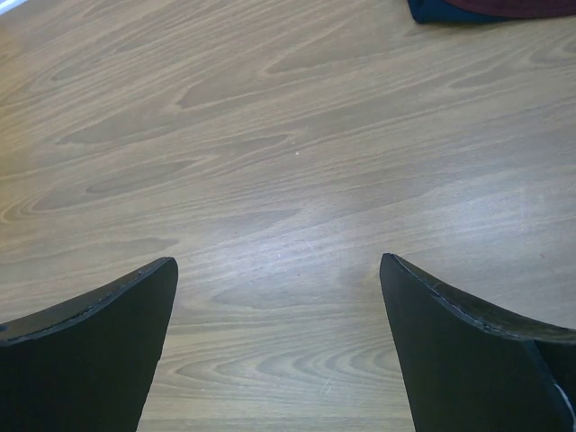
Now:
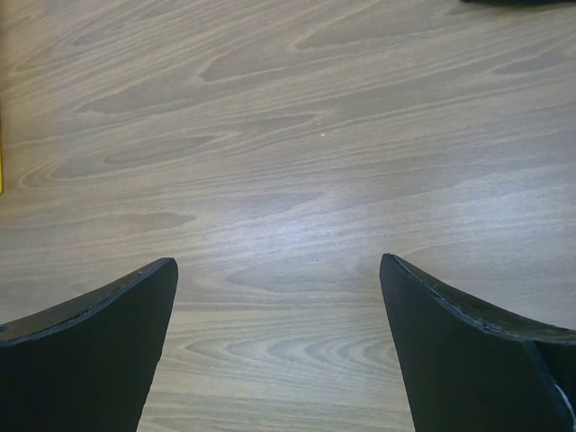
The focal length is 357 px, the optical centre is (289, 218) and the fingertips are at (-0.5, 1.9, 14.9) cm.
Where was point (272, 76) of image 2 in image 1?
[246, 101]
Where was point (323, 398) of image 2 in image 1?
[314, 412]
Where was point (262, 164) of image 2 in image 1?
[241, 184]
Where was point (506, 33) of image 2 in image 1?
[459, 51]
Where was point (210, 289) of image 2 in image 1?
[196, 310]
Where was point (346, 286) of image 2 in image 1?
[330, 298]
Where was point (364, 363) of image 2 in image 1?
[352, 373]
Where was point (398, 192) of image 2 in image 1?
[372, 203]
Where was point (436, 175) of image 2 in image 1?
[406, 186]
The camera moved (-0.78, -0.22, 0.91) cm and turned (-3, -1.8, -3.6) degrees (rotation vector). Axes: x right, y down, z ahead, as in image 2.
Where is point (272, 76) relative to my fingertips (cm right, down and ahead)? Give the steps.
In image 1: (246, 101)
Lens distortion: small
Corrected for the turn = (246, 101) rotated by (3, 1.8, 3.6) degrees = (265, 78)
Parallax in x = 265 - 272 = -7 px, too small to triangulate
Estimated depth: about 34.2 cm
Right of the camera = (x - centre x) * depth / focal length = (272 - 289) * 34.2 / 357 = -1.6 cm
Down from the camera = (y - centre y) * depth / focal length = (76 - 218) * 34.2 / 357 = -13.6 cm
Offset = (right, down, depth) - fingertips = (-1.6, -13.6, 34.2) - (-0.5, 1.9, 14.9) = (-1.1, -15.5, 19.3) cm
Between the fingers? no
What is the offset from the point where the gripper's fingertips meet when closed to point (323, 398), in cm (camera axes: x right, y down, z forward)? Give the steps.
In image 1: (314, 412)
Lens distortion: small
Corrected for the turn = (314, 412) rotated by (3, 1.8, 3.6) degrees = (313, 390)
Parallax in x = 313 - 323 = -10 px
Pixels from centre = 313 - 289 = 24 px
Depth = (focal length * move right - pixels from centre * move ahead) / parallax = (357 * (-0.78) - 24 * 0.91) / (-10) = (-278.46 - 21.84) / (-10) = -300.3 / (-10) = 30.0 cm
Right of the camera: about 2.8 cm
Down from the camera: about 15.3 cm
Offset = (right, down, depth) - fingertips = (2.8, 15.3, 30.0) - (-0.5, 1.9, 14.9) = (3.3, 13.4, 15.1) cm
Between the fingers? no
